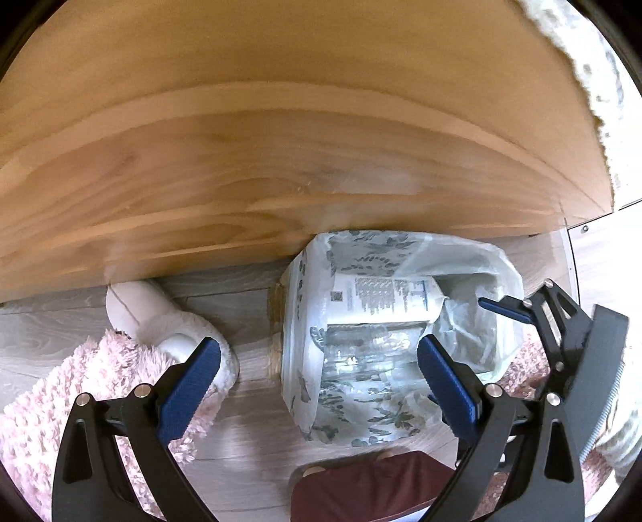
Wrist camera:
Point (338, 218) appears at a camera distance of 19.7 centimeters.
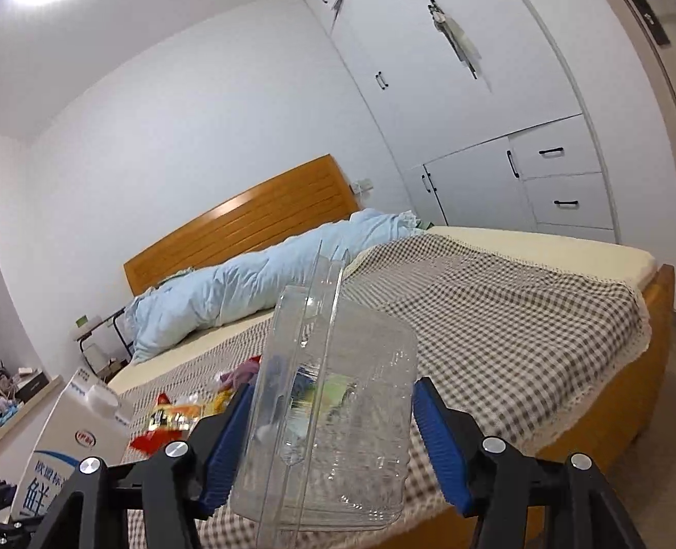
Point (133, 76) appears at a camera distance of 187.4 centimeters.
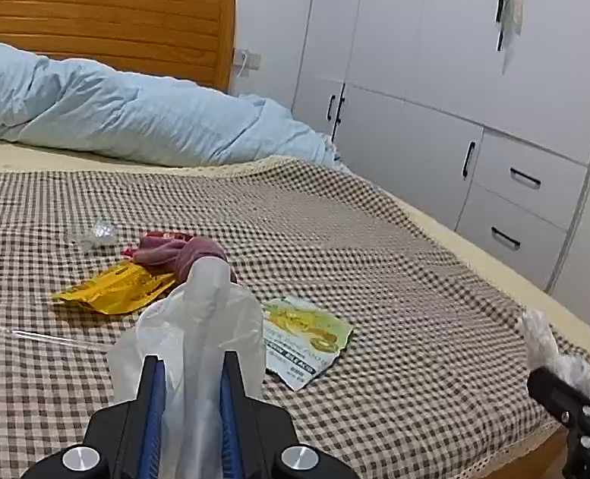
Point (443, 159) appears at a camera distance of 166.9 centimeters.
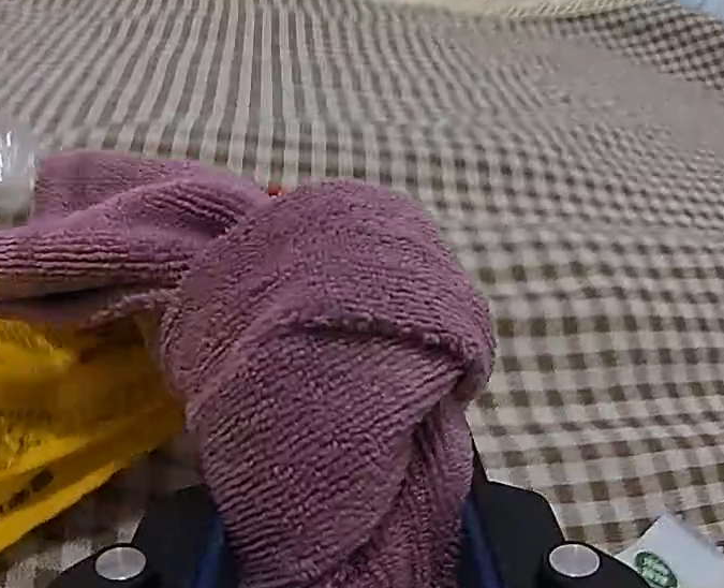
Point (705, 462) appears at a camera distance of 19.5 centimeters.
